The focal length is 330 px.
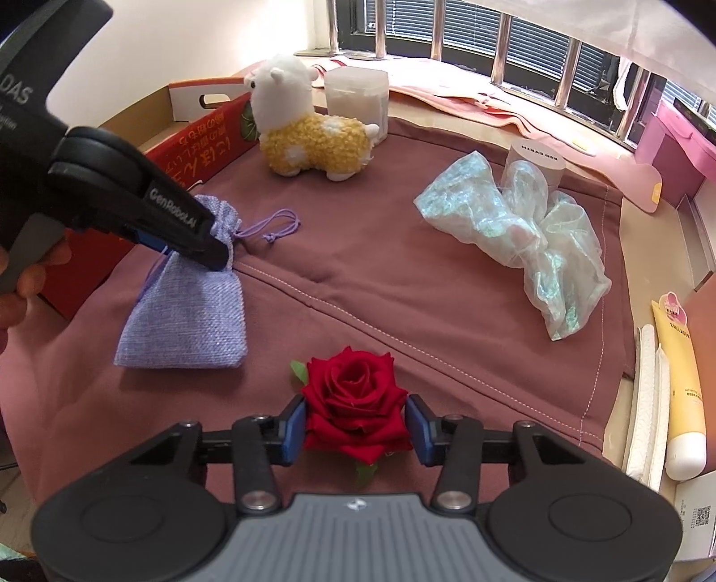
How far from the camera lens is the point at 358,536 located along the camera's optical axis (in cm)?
4.8

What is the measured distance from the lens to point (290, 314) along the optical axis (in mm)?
205

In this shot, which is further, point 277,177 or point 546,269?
point 277,177

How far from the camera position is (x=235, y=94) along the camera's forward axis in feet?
1.084

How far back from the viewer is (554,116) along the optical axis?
0.421 metres

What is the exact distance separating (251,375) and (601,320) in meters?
0.242

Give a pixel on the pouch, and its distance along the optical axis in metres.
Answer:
(188, 323), 0.173 metres

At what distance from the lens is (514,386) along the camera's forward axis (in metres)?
0.177

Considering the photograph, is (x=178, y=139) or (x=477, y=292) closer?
(x=477, y=292)

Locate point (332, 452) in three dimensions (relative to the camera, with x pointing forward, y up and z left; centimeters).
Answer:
(16.2, -6.6, 1.3)

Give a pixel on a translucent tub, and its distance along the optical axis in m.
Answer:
(358, 99), 0.277 m

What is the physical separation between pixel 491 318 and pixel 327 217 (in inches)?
5.69

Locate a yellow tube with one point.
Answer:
(680, 381)

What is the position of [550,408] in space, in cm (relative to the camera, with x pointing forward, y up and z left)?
(16.8, -5.0, -11.3)

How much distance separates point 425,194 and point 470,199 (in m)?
0.033

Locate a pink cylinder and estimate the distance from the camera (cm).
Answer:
[537,161], 23.1 cm

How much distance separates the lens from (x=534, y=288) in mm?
187

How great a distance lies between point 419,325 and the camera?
0.199 meters

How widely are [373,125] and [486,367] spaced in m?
0.218

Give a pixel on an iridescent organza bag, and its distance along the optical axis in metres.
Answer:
[515,224], 0.193 metres

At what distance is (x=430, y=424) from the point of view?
102mm

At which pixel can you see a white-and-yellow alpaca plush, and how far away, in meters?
(309,134), 0.255 meters
